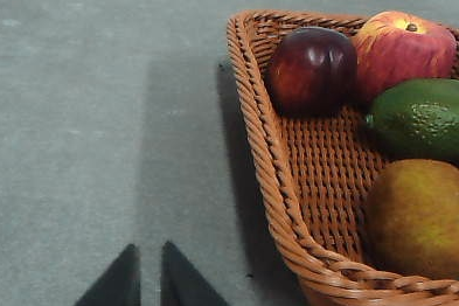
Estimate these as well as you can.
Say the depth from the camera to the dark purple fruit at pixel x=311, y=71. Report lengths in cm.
about 36.2 cm
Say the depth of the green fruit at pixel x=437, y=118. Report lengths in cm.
about 32.2 cm
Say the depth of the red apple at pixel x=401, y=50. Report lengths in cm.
about 36.0 cm
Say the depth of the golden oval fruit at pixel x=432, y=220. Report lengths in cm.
about 24.1 cm
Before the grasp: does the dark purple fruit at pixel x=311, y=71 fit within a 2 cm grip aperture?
no
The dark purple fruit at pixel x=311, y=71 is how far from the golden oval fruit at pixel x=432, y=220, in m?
about 0.147 m
